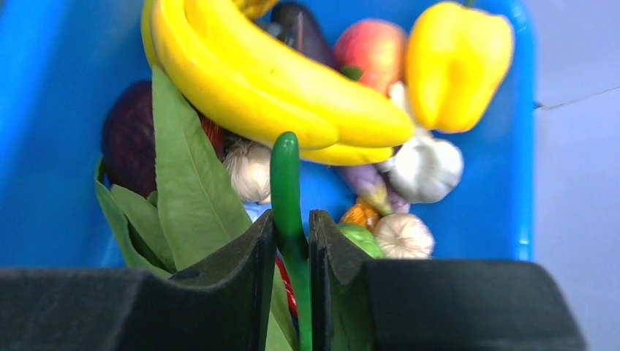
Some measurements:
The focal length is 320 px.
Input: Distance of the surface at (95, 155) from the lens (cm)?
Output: 18.4
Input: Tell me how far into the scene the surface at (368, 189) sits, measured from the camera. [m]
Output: 0.269
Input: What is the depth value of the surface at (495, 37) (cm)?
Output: 21.4
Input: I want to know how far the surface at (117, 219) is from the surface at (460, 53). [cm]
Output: 25.1
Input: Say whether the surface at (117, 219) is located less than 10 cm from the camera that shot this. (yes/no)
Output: No
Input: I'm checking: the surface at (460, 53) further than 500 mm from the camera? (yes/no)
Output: No
